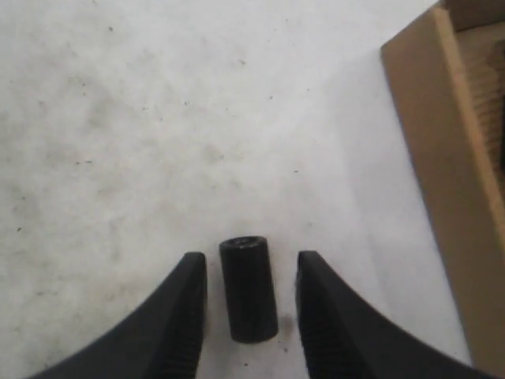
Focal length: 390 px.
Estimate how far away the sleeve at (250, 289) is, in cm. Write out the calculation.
Real span ≈ 1.7 cm
Opposite edges: (225, 293), (273, 286)
Apparent span = √((273 - 225)² + (293 - 286)²) = 49 px
Depth = focal length × real span / apparent span = 390 × 1.7 / 49 = 13.5 cm
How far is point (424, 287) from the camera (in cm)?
16.1
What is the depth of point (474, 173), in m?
0.126
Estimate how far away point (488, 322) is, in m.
0.143
